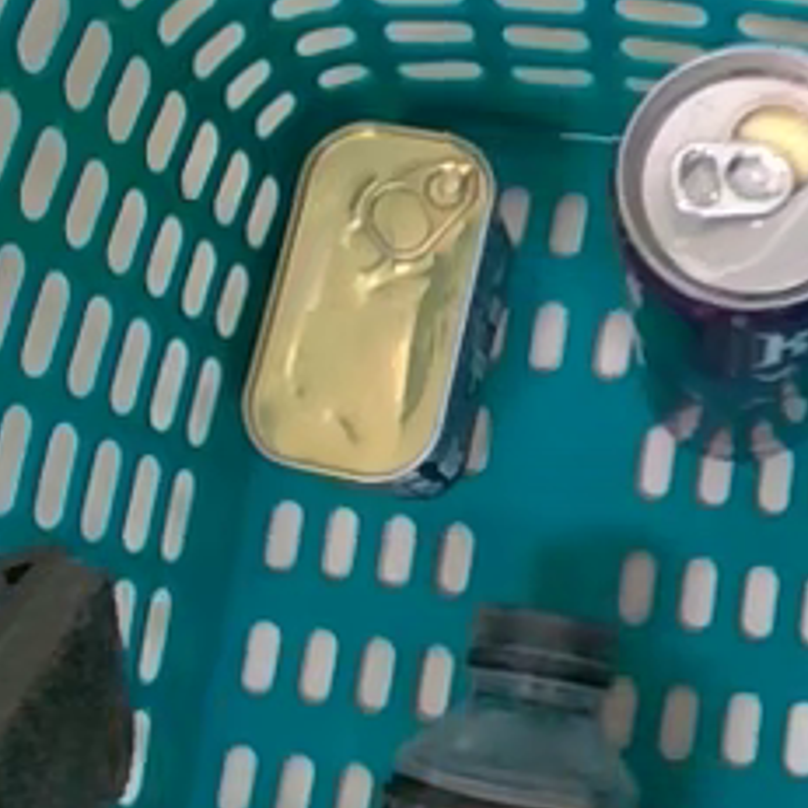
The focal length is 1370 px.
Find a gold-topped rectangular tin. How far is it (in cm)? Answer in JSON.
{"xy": [351, 306], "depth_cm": 38.0}
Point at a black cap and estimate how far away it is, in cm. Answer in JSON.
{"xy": [543, 648], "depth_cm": 35.1}
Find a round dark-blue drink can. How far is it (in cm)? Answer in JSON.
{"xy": [753, 222], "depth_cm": 26.7}
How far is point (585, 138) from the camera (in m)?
0.437
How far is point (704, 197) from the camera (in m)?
0.269
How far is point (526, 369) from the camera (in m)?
0.424
